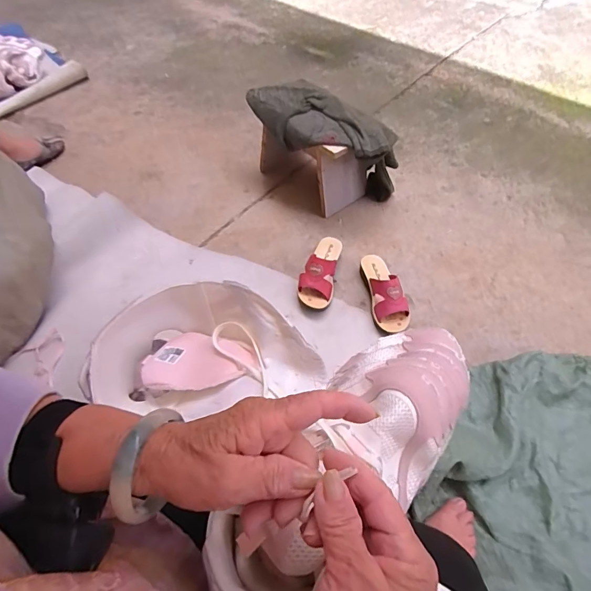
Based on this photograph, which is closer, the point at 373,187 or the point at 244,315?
the point at 244,315

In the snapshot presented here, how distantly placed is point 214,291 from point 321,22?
6.815 ft

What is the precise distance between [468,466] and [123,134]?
1.427 metres

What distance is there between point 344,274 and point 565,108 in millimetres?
1219

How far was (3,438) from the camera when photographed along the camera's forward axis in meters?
0.243

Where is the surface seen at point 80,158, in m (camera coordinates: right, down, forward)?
(-0.702, -0.448, 1.316)

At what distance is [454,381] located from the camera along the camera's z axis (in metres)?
0.414

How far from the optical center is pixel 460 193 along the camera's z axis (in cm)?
125.3

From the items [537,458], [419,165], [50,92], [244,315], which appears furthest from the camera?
[50,92]

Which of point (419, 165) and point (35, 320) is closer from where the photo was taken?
point (35, 320)

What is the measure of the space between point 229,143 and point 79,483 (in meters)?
1.314

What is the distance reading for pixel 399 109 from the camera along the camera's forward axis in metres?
1.532

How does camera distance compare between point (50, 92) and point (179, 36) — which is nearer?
point (50, 92)

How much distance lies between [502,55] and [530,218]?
1.046m

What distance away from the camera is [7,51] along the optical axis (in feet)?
4.810

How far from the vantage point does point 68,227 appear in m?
1.067

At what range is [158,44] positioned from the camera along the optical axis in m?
1.861

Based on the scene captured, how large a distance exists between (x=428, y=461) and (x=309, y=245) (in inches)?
31.33

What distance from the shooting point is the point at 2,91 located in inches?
57.61

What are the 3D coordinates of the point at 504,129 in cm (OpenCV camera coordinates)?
(76.7, -60.7, 147.7)

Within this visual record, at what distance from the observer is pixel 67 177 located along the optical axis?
4.213 ft

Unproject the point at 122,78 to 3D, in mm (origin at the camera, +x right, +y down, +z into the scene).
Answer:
(-693, -868, 1615)

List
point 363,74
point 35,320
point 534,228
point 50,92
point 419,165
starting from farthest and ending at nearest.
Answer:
point 363,74 > point 50,92 > point 419,165 > point 534,228 > point 35,320
